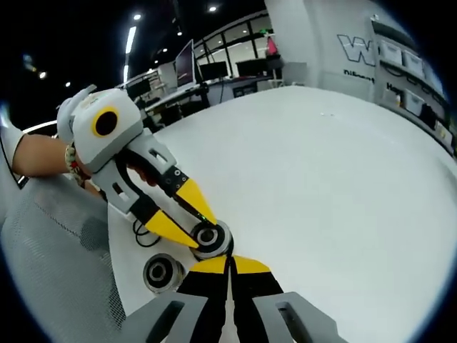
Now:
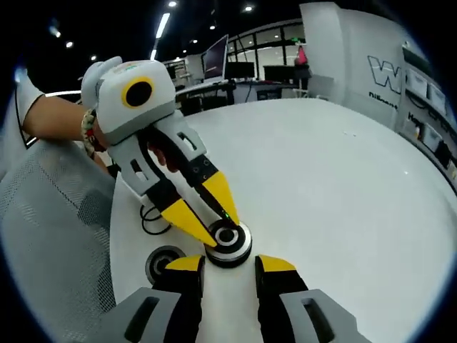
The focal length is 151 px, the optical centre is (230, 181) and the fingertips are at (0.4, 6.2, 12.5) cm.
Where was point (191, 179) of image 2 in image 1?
[167, 190]
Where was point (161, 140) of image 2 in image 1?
[136, 159]
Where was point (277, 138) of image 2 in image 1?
[251, 133]
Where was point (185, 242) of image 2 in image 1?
[174, 248]
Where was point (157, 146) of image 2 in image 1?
[135, 165]
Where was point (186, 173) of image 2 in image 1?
[162, 185]
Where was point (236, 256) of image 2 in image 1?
[218, 253]
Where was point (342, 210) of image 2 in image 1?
[322, 193]
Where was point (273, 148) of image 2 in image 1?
[247, 145]
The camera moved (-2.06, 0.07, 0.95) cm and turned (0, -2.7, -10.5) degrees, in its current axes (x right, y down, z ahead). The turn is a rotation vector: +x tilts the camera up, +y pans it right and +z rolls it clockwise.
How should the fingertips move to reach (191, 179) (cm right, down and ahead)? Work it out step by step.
Match in image 1: (167, 190)
Lens distortion: too large to triangulate
Depth by eye ≈ 13.2 cm
Right of the camera = (x - centre x) · depth / focal length = (191 - 230) · 13.2 / 151 = -3.4 cm
Down from the camera = (y - centre y) · depth / focal length = (179 - 181) · 13.2 / 151 = -0.2 cm
From the fingertips = (right, down, depth) - fingertips = (-3.4, -0.2, 13.2) - (0.4, 6.2, 12.5) = (-3.8, -6.4, 0.7) cm
Would closing now pinch that exact spot? no
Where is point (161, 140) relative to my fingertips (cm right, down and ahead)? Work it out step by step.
Match in image 1: (136, 159)
Lens distortion: too large to triangulate
Depth by eye ≈ 13.2 cm
Right of the camera ≈ -6.7 cm
Down from the camera ≈ -4.0 cm
From the fingertips = (right, down, depth) - fingertips = (-6.7, -4.0, 13.2) - (0.4, 6.2, 12.5) = (-7.1, -10.2, 0.7) cm
Would closing now pinch that exact spot? no
